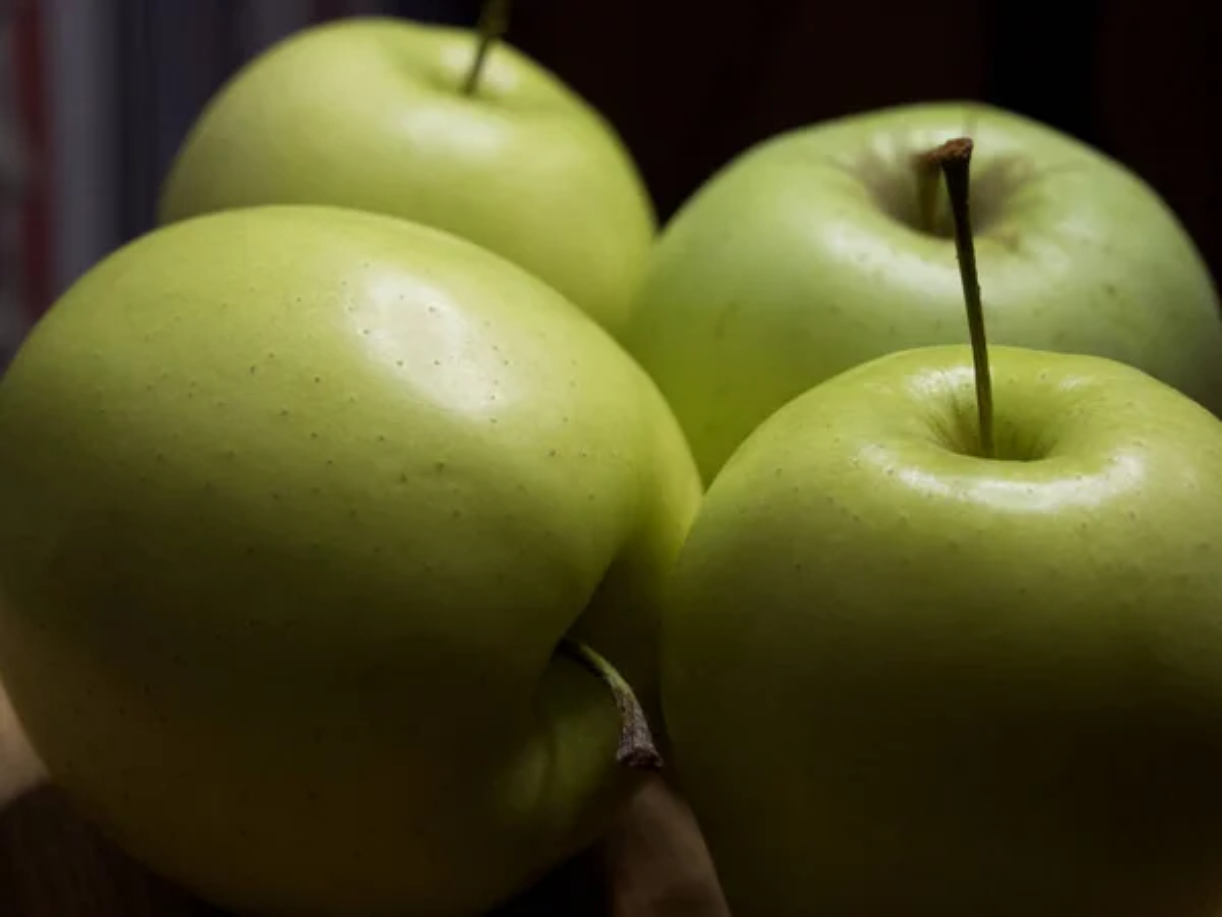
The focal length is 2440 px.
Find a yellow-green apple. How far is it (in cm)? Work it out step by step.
Location: (428, 151)
Edges: (212, 98), (652, 212)
Apparent span = sqrt((652 - 212)^2 + (212 - 98)^2) = 455 px
Real span: about 7.0 cm
Distance from the camera = focal length * real span / apparent span = 2440 * 7.0 / 455 = 37.5 cm
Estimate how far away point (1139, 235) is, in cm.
35.3
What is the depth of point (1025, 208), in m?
0.354
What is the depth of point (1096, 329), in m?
0.338
